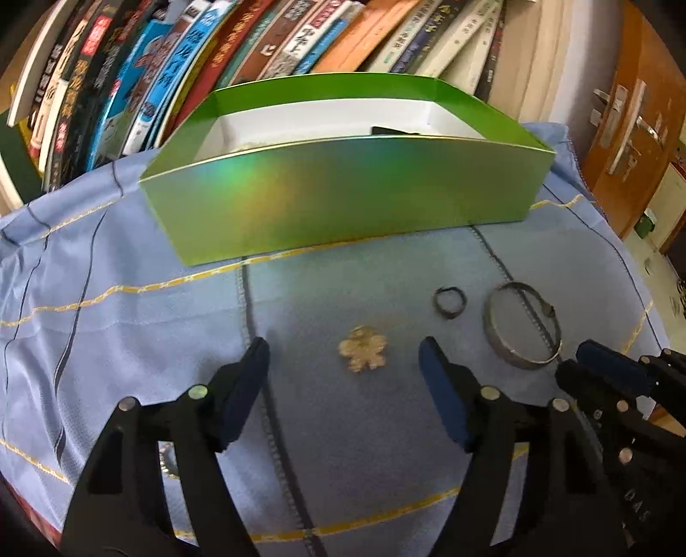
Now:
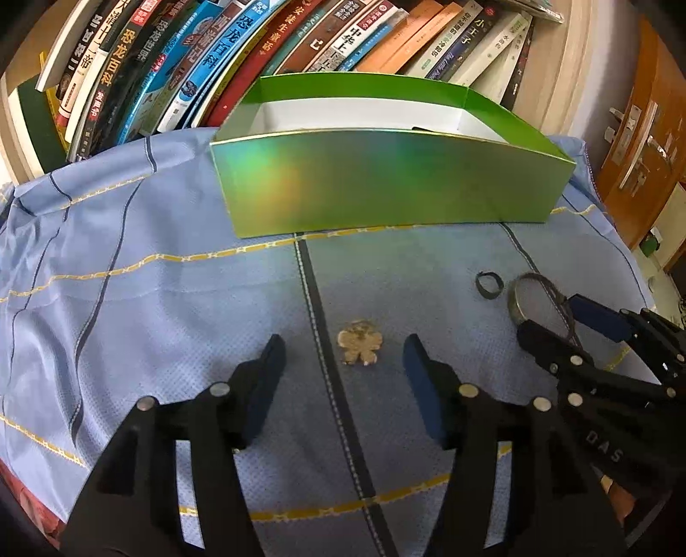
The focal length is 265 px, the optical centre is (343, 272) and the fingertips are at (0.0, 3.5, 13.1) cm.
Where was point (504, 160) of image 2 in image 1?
[478, 156]
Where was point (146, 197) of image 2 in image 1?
[111, 224]
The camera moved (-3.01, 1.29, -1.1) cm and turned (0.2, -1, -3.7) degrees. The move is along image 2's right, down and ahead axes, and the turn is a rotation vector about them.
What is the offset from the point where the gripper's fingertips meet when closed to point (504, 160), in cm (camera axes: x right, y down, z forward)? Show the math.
Same point in image 1: (478, 156)
Lens distortion: too large to triangulate
Depth: about 13.9 cm
Right of the camera: about 10.6 cm
Down from the camera: about -7.4 cm
Offset = (right, down, depth) - fingertips = (10.6, -7.4, 13.9) - (0.0, 3.5, 13.1) = (10.6, -10.9, 0.8) cm
Between the fingers? no
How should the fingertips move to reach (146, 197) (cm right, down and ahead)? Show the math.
Same point in image 1: (111, 224)
Lens distortion: too large to triangulate
Depth: about 19.6 cm
Right of the camera: about -19.1 cm
Down from the camera: about -7.3 cm
Offset = (right, down, depth) - fingertips = (-19.1, -7.3, 19.6) - (0.0, 3.5, 13.1) = (-19.1, -10.8, 6.5) cm
Between the fingers? no
